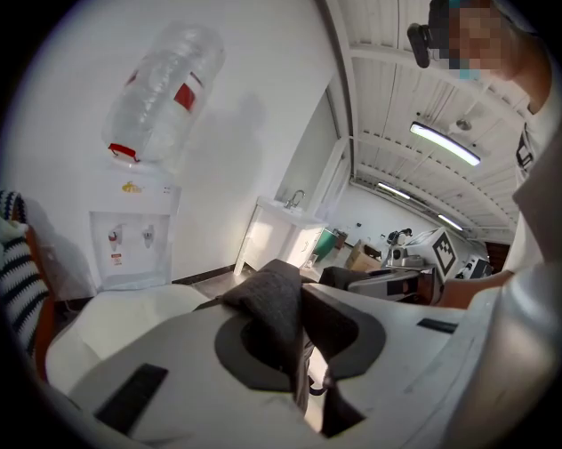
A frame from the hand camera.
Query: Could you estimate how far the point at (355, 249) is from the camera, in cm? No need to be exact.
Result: 296cm
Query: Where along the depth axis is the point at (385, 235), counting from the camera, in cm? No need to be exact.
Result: 397cm
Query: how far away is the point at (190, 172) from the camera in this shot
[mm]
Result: 598mm
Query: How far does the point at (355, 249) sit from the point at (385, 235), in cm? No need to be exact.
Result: 215cm
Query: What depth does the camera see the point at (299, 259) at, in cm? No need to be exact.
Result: 139cm
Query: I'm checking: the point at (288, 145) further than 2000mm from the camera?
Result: no
